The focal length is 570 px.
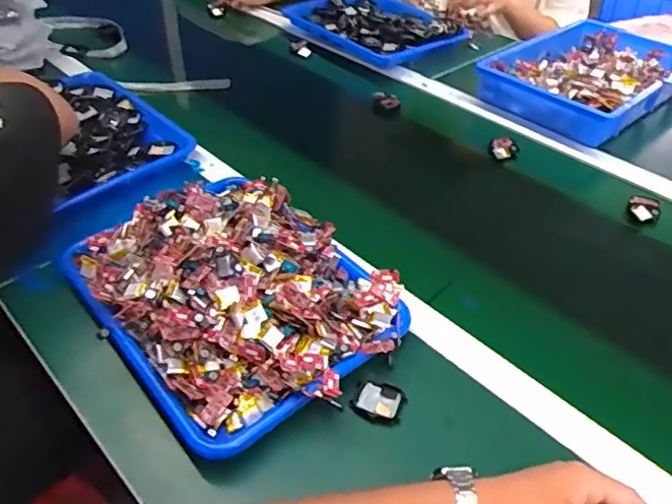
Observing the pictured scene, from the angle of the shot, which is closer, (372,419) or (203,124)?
(372,419)

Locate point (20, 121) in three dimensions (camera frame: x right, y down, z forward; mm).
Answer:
(-337, -139, 613)

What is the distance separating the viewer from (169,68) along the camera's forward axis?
1538 mm

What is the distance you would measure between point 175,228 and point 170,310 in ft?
0.370

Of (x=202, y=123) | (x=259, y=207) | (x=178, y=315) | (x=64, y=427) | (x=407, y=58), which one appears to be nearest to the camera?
(x=178, y=315)

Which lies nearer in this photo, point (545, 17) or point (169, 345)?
point (169, 345)

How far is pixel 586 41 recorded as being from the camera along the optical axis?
3.500 ft

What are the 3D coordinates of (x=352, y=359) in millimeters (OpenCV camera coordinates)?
(16, 100, 535)

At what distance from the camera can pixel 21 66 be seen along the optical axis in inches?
38.73

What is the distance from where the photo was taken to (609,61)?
104.1cm

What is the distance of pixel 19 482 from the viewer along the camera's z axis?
779 mm

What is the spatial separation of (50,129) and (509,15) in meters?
0.897

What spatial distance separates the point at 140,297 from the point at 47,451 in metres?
0.399

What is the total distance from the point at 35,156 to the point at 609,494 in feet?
2.074

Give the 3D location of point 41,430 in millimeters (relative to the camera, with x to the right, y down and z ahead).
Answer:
(-398, 240, 774)

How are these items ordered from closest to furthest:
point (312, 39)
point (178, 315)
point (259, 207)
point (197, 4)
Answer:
point (178, 315) → point (259, 207) → point (312, 39) → point (197, 4)

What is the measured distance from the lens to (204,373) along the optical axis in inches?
20.40

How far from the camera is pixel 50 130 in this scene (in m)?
0.636

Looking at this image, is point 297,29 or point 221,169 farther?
point 297,29

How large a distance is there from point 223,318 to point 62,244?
30.1 centimetres

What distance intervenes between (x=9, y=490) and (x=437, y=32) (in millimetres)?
995

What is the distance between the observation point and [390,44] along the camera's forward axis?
1055 millimetres

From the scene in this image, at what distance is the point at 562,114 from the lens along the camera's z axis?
85.1cm
